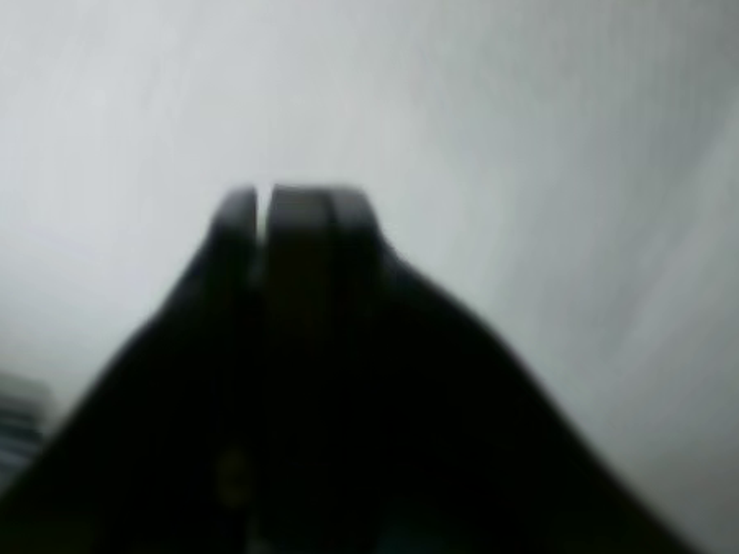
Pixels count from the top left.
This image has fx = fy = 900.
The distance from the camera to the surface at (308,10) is 9 inches.
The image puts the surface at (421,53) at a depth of 9 inches.
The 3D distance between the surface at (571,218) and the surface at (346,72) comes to 3 inches.
